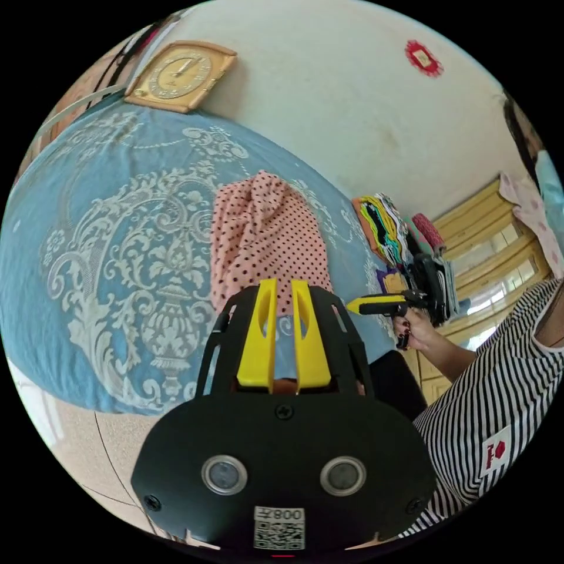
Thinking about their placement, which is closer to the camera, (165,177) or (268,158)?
(165,177)

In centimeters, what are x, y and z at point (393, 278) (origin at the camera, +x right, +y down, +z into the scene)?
(71.7, -5.8, 92.8)

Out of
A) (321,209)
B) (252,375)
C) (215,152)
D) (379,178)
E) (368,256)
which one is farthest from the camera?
(379,178)

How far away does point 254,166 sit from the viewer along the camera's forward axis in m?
0.53

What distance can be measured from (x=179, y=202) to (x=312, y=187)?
2.345 feet

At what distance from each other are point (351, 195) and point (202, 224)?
132.0 cm

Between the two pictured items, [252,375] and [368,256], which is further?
[368,256]

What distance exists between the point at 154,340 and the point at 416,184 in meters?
1.94

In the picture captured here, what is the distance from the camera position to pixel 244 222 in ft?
1.12

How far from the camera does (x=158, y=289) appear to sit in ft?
0.69

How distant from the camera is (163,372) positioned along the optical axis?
168 mm

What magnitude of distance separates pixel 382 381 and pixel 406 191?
1593 mm

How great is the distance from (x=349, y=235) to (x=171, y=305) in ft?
2.81

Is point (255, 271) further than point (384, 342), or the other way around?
point (384, 342)

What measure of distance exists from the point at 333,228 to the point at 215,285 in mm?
627

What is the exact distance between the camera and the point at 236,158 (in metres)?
0.48

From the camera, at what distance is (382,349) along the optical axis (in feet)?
1.83

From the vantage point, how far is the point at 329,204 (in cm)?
82.9

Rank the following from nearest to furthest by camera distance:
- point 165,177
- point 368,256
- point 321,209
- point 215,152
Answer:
1. point 165,177
2. point 215,152
3. point 321,209
4. point 368,256

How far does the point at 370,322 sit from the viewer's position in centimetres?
56.9

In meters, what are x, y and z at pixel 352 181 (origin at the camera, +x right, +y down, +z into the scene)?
(0.546, -0.829, 1.073)

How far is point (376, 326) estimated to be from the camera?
0.58m

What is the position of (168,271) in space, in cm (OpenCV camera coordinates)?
(-18.8, -2.5, 23.3)
